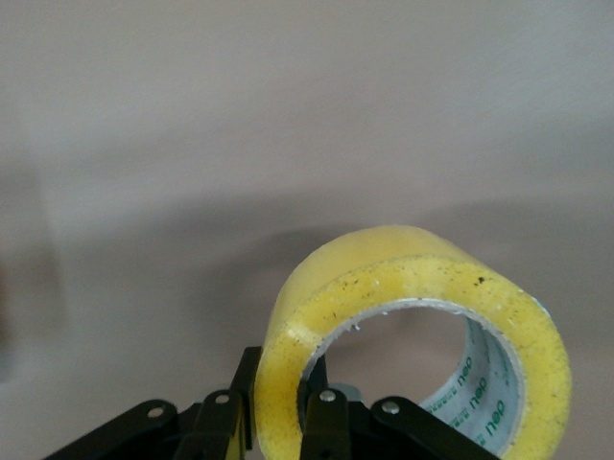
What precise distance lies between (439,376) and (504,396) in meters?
0.15

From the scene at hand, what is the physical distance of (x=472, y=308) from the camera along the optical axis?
11.6 centimetres

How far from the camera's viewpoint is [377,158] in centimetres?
25.6

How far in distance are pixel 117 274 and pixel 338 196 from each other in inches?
7.87

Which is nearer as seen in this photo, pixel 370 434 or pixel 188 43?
pixel 370 434

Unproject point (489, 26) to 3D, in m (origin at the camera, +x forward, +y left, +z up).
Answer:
(0.227, -0.112, 0.127)

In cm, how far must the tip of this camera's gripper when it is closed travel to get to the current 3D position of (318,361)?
2.8

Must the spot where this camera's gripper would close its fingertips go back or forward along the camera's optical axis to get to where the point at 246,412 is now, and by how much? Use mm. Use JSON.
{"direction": "back", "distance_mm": 40}

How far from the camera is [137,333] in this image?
323mm

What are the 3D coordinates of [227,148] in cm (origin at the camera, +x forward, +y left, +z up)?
(27.4, 6.0, 6.2)

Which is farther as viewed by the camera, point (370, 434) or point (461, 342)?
point (461, 342)

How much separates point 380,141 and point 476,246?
9.8cm

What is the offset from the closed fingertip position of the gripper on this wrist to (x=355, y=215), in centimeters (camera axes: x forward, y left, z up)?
(10.2, -4.4, 7.1)

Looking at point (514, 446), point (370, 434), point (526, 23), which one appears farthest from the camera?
point (526, 23)

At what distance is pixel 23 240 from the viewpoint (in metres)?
0.33

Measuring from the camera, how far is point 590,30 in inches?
8.56

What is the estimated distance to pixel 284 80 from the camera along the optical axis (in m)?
0.26

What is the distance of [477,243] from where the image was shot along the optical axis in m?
0.25

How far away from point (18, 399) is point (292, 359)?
1.276 feet

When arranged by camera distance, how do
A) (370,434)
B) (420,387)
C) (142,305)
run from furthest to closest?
(142,305) > (420,387) > (370,434)

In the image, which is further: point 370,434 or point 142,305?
point 142,305

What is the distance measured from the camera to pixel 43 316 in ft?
1.11

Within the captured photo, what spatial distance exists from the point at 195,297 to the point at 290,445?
0.651 feet

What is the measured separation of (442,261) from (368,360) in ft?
0.63

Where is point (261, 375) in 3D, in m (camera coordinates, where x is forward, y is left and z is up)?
(0.124, 0.016, -0.048)

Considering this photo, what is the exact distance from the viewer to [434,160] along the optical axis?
249 mm

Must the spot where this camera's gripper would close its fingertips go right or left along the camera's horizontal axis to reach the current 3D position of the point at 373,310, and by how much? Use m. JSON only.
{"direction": "right", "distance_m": 0.031}
